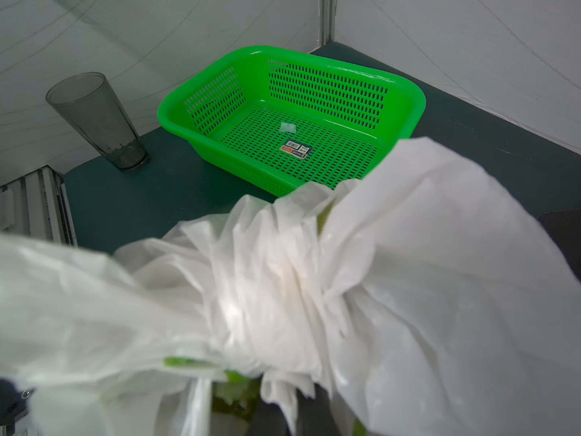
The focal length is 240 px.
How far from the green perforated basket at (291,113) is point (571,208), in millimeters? About 482 mm apart.
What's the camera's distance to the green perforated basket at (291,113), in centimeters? That's 52.4 cm.
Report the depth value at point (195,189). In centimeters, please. 43.2 cm.
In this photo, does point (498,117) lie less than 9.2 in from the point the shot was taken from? No
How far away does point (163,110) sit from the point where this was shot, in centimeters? About 39.6 cm from the camera.
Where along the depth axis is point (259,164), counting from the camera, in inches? 12.4 in from the camera.
